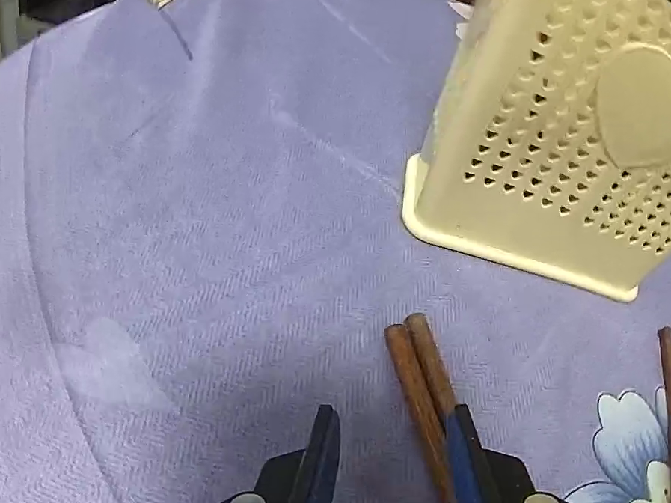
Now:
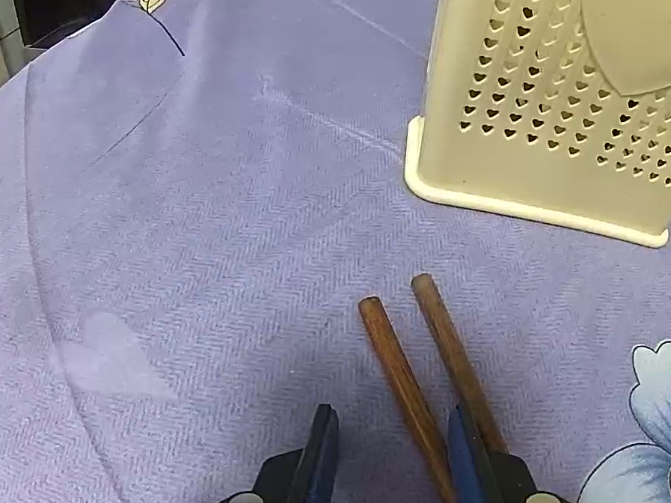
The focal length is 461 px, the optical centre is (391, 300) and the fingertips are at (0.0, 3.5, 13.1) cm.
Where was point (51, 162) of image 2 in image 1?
[52, 152]
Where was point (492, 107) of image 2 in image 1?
[497, 163]
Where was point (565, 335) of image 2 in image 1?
[540, 379]
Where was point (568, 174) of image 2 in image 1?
[556, 230]
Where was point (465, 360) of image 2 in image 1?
[451, 396]
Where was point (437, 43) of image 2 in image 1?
[455, 95]
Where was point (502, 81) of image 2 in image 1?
[511, 141]
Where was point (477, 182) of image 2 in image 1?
[471, 228]
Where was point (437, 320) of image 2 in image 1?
[428, 358]
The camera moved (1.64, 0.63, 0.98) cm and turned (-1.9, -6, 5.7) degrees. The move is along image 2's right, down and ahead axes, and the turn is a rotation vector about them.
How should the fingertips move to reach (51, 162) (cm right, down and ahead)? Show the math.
Same point in image 1: (52, 152)
Lens distortion: too large to triangulate
Depth by eye ≈ 17.2 cm
Right of the camera ≈ -16.6 cm
Down from the camera ≈ -6.8 cm
From the fingertips = (right, down, depth) - fingertips = (-16.6, -6.8, 17.2) - (0.0, 3.5, 13.1) = (-16.6, -10.3, 4.1) cm
Would closing now pinch that exact spot? no
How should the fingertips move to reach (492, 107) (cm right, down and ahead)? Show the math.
Same point in image 1: (497, 163)
Lens distortion: significant, but it mostly cancels in the depth
Corrected for the turn = (497, 163) rotated by (1.9, 6, -5.7) degrees = (535, 129)
Parallax in x = 535 - 492 = 43 px
Pixels from centre = 535 - 391 = 144 px
Depth = (focal length · move right - pixels from centre · move ahead) / parallax = (461 · 1.64 - 144 · 0.98) / 43 = (756.04 - 141.12) / 43 = 614.92 / 43 = 14.3 cm
Right of the camera ≈ 3.4 cm
Down from the camera ≈ -6.5 cm
From the fingertips = (right, down, depth) - fingertips = (3.4, -6.5, 14.3) - (0.0, 3.5, 13.1) = (3.4, -10.0, 1.2) cm
Would closing now pinch that exact spot? no
